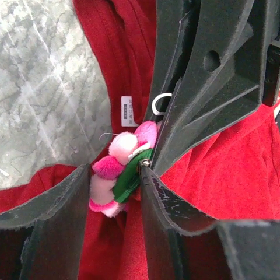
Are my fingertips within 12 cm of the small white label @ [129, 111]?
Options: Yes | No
Yes

